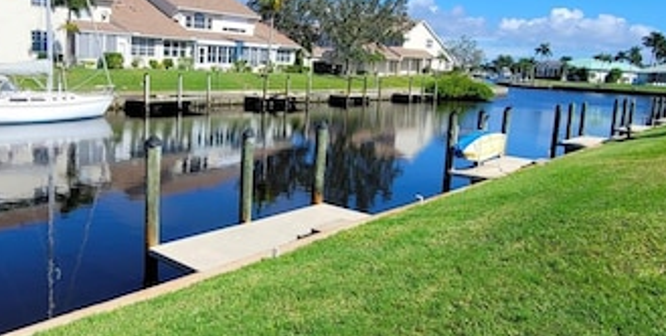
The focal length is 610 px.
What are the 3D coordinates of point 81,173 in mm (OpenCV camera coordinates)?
(-8030, 165, 18810)

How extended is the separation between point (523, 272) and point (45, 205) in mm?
12623

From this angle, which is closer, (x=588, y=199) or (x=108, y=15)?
(x=588, y=199)

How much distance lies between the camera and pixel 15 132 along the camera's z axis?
25451 mm

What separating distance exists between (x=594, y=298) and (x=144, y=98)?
31278mm

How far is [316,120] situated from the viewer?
38.5 metres

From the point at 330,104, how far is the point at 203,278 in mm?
42007

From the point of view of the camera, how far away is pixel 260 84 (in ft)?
151

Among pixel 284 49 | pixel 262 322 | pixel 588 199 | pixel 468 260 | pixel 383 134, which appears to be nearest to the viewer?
pixel 262 322

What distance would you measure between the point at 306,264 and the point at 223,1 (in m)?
54.2

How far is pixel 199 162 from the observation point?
21668 millimetres

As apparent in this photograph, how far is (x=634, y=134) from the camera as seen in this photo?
29118 mm

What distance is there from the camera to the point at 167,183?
18166mm

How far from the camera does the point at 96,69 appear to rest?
39.6 m

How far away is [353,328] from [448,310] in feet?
2.77

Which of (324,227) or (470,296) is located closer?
(470,296)

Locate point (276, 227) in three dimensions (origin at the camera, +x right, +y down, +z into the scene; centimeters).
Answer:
(-112, 114, 1166)

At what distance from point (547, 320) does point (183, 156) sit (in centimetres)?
1914

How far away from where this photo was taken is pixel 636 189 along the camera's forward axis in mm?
8946

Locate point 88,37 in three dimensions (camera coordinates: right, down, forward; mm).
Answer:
(-17934, -9529, 42792)

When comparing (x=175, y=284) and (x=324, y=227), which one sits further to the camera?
(x=324, y=227)

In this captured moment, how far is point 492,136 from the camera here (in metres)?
20.8

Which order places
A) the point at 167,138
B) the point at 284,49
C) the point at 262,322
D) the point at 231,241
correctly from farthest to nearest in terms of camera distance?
1. the point at 284,49
2. the point at 167,138
3. the point at 231,241
4. the point at 262,322
